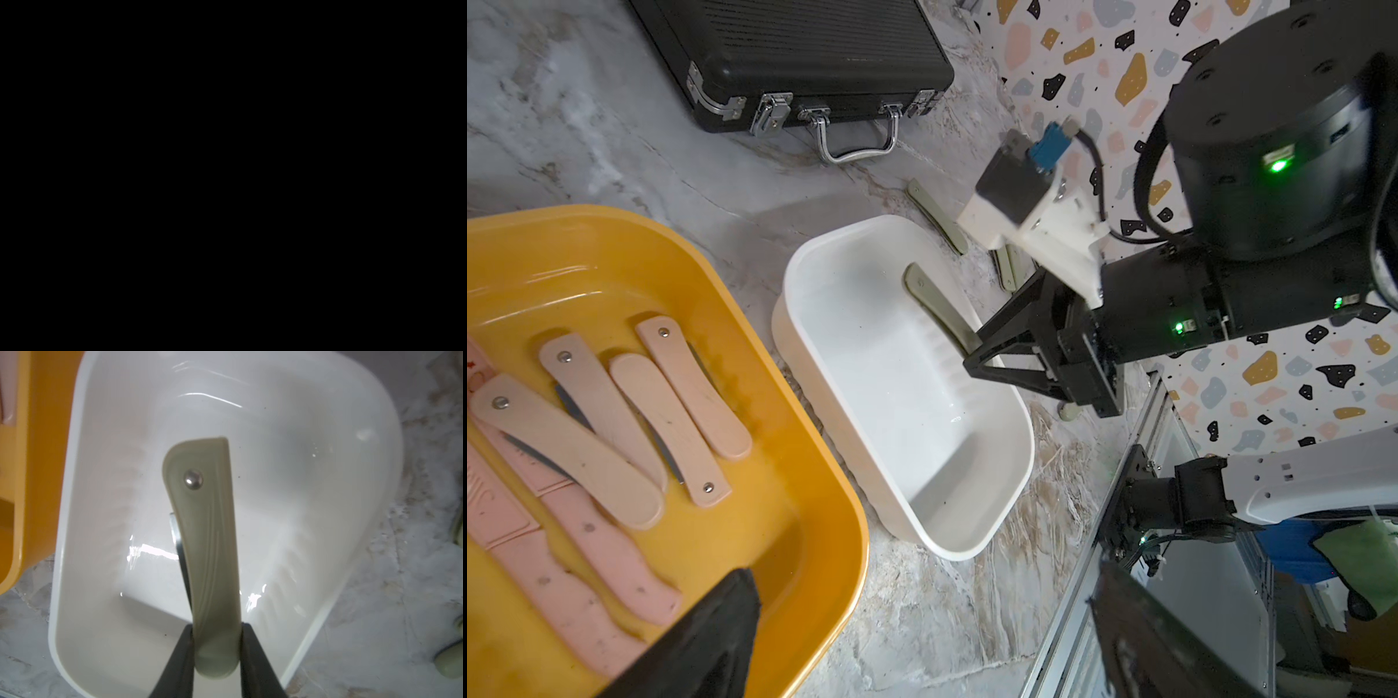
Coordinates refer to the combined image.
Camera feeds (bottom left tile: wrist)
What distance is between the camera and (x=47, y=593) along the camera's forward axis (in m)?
0.20

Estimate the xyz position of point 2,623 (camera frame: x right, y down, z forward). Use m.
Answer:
(-0.267, 0.107, 0.210)

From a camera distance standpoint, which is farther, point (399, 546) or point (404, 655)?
point (404, 655)

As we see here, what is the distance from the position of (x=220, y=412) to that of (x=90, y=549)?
0.440 feet

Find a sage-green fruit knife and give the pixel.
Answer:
[206,537]

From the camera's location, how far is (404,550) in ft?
0.58

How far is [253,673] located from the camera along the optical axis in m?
0.07

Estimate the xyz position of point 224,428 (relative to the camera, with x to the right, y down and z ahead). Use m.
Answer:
(-0.006, -0.069, 0.150)

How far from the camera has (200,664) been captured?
8.3cm

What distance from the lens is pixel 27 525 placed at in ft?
0.35

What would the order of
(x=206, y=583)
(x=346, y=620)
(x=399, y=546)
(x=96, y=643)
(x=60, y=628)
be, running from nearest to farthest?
1. (x=206, y=583)
2. (x=60, y=628)
3. (x=96, y=643)
4. (x=399, y=546)
5. (x=346, y=620)

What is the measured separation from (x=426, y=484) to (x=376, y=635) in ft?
0.45

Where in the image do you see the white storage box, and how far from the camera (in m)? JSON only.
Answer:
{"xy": [290, 441], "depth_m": 0.153}

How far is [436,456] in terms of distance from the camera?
0.515ft

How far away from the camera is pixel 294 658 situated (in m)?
0.13

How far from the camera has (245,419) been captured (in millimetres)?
149

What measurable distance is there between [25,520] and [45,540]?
0.03m

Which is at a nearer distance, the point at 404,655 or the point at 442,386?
the point at 442,386
